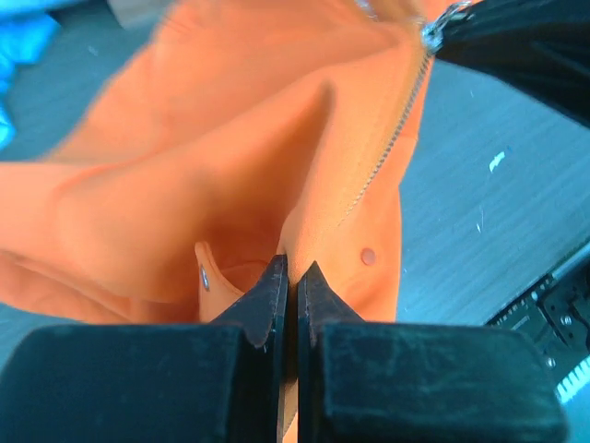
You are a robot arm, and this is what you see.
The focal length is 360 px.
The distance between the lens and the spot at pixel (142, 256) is 10 in.
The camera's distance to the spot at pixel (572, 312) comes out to 17 in.
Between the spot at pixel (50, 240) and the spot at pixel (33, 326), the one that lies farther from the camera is the spot at pixel (33, 326).
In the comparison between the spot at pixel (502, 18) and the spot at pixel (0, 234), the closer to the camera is the spot at pixel (502, 18).
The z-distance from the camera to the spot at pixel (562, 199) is 18 in.
